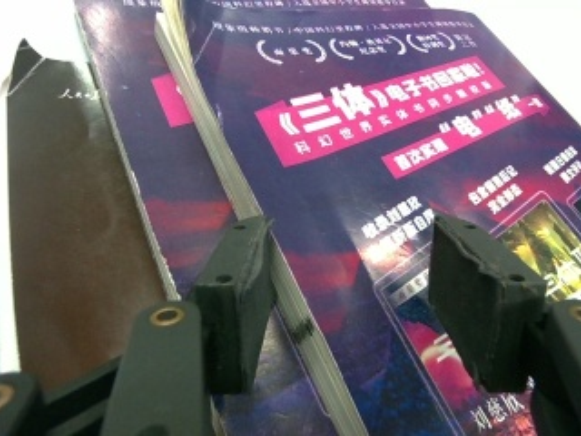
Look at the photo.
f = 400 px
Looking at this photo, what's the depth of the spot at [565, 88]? 0.240m
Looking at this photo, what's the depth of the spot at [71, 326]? 0.101m
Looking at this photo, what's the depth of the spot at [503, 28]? 0.264m
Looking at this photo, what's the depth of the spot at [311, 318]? 0.098m
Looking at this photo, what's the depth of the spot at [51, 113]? 0.133m
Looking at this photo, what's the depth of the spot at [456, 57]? 0.187m
